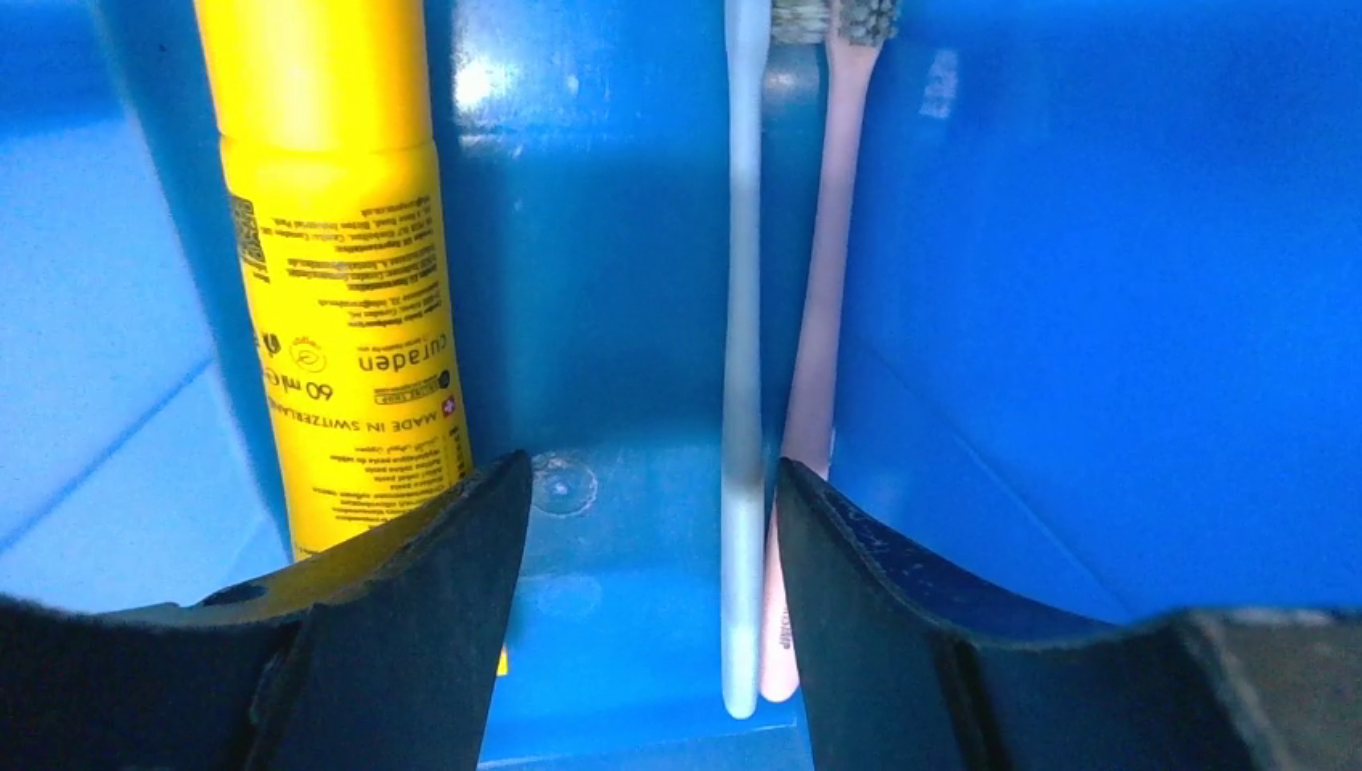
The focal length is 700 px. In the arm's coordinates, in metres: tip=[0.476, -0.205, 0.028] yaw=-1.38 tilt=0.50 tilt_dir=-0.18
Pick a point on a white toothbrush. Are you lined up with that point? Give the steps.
White toothbrush: at (744, 368)
Going straight down, the gripper lands at: (645, 453)
Error right in the image ≈ 0.019 m
Error up in the image ≈ 0.022 m
Image right, in the arm's axes = (cos(yaw), sin(yaw)) = (cos(-1.38), sin(-1.38)) = (0.190, -0.982)
Image up, in the arm's axes = (-sin(yaw), cos(yaw)) = (0.982, 0.190)
Move = error right × image right + error up × image up = 0.019 × (0.190, -0.982) + 0.022 × (0.982, 0.190) = (0.025, -0.014) m
Goal = tip + move = (0.476, -0.205) + (0.025, -0.014) = (0.501, -0.219) m
Length of the move = √(0.025² + (-0.014)²) = 0.029 m
Lined up (within 0.02 m)? 0.029 ≥ 0.02, so no
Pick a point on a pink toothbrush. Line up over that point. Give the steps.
Pink toothbrush: at (819, 330)
Going straight down, the gripper lands at: (645, 453)
Error right in the image ≈ 0.036 m
Error up in the image ≈ 0.029 m
Image right, in the arm's axes = (cos(yaw), sin(yaw)) = (cos(-1.38), sin(-1.38)) = (0.190, -0.982)
Image up, in the arm's axes = (-sin(yaw), cos(yaw)) = (0.982, 0.190)
Move = error right × image right + error up × image up = 0.036 × (0.190, -0.982) + 0.029 × (0.982, 0.190) = (0.035, -0.030) m
Goal = tip + move = (0.476, -0.205) + (0.035, -0.030) = (0.511, -0.235) m
Length of the move = √(0.035² + (-0.030)²) = 0.046 m
Lined up to begin with (within 0.02 m)? 0.046 ≥ 0.02, so no
